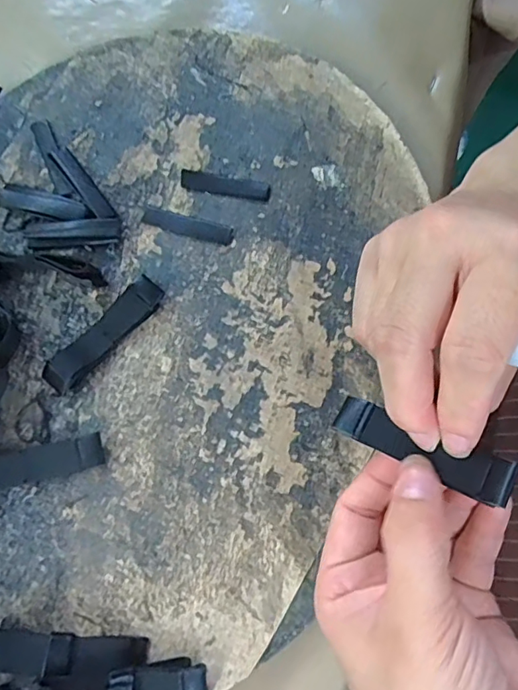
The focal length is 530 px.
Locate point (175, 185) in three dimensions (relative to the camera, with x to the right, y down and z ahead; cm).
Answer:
(-4.4, -8.5, 28.6)

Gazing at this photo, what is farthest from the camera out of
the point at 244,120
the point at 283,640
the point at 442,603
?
the point at 244,120

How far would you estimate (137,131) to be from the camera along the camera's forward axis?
29.5cm

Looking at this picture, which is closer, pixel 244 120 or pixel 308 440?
pixel 308 440

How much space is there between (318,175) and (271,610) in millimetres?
218

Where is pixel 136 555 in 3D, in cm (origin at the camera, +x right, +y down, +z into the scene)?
(-5.6, 9.8, 24.8)

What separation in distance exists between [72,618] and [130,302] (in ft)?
0.484

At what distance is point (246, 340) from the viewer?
26.7 cm

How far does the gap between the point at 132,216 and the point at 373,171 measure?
0.131m

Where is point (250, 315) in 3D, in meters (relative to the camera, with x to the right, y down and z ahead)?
(-0.003, -0.015, 0.270)

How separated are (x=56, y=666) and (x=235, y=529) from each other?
8.9 centimetres

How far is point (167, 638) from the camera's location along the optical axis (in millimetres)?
238

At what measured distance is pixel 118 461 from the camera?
0.847 feet

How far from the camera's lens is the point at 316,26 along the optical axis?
31.3cm

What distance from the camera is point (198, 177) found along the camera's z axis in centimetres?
28.5

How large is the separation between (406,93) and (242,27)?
10.7cm

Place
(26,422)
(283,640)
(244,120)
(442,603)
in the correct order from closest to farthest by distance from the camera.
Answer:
(442,603)
(283,640)
(26,422)
(244,120)

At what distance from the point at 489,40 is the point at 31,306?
345mm

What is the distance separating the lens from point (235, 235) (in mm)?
279

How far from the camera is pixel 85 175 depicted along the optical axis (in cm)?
28.8

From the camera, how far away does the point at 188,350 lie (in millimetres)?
267

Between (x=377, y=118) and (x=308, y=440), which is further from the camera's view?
(x=377, y=118)

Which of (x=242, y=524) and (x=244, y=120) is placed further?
(x=244, y=120)
